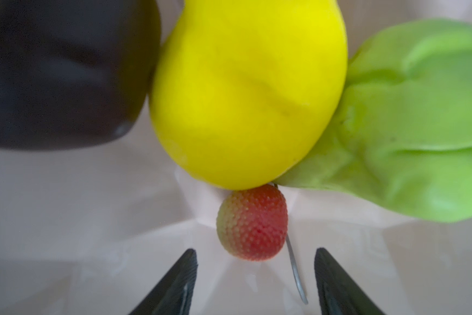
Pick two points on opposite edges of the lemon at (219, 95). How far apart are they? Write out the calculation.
True size ~ 6.0 cm
Edge pixels: (150, 95), (340, 95)
Apparent size = 340 - 150 = 190 px
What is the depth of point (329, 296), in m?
0.077
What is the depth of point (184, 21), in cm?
4.8
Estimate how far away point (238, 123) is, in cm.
5.3
